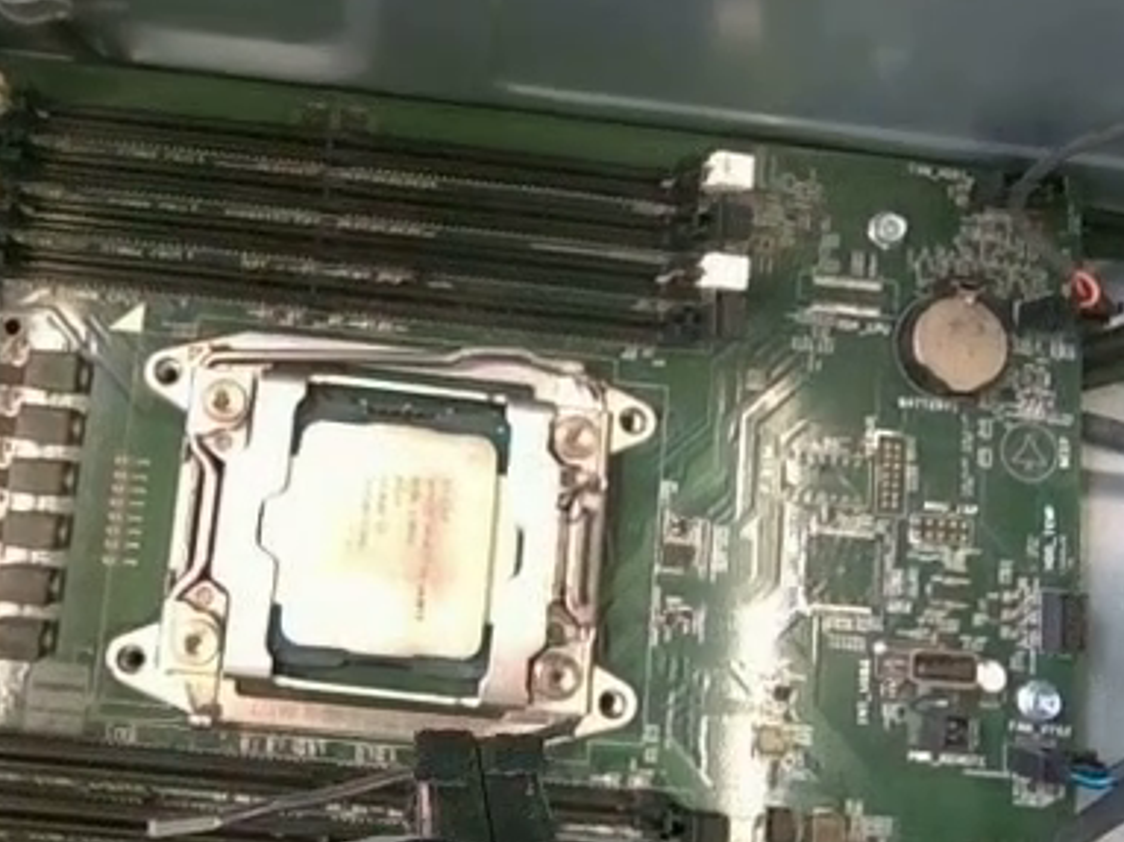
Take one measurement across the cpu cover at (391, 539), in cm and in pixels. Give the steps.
Physical span ≈ 8.3 cm
Edge pixels: (174, 521), (601, 558)
Span in pixels = √((601 − 174)² + (558 − 521)²) = 429 px
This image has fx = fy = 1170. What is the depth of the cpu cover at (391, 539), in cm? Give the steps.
Depth = focal length × physical span / span in pixels = 1170 × 8.3 / 429 = 22.6 cm
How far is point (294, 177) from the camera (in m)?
0.24
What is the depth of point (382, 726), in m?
0.23
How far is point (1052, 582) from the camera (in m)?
0.24
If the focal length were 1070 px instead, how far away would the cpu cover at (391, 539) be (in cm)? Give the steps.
Depth = focal length × physical span / span in pixels = 1070 × 8.3 / 429 = 20.7 cm
